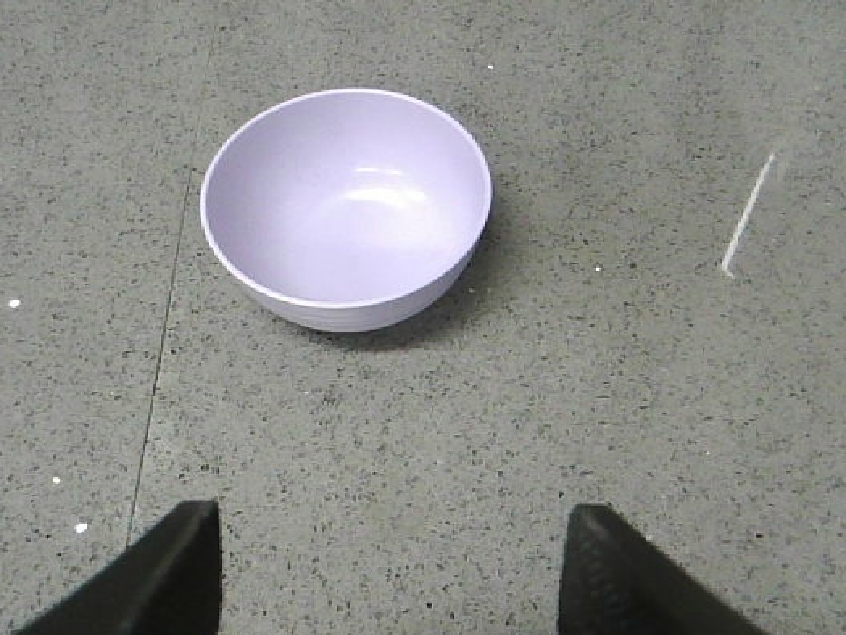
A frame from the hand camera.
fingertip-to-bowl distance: 12.6 inches
